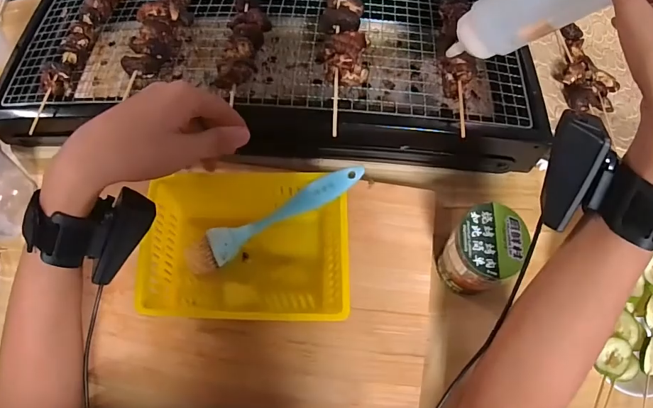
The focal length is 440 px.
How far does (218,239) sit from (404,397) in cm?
19.7

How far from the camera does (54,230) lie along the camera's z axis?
0.226 m

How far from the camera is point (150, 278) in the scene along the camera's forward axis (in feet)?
1.044

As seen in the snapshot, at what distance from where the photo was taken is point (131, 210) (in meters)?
0.279

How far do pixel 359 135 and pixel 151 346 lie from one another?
0.915 feet

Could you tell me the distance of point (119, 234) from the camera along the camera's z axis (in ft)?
0.915

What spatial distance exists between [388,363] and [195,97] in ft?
0.827

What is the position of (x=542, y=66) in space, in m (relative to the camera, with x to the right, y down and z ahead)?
(0.258, -0.167, 0.459)

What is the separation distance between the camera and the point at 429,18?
0.436 metres

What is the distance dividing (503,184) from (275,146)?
237 mm

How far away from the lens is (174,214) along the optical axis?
1.213 feet

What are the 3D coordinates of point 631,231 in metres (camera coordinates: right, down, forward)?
(0.164, 0.014, 0.195)

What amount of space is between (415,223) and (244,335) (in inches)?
6.94

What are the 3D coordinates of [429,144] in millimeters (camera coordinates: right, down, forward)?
(102, -60, 426)

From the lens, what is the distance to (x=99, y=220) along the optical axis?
0.265 meters

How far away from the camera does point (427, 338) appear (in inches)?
13.90

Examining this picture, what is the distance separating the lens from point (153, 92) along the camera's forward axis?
0.858ft
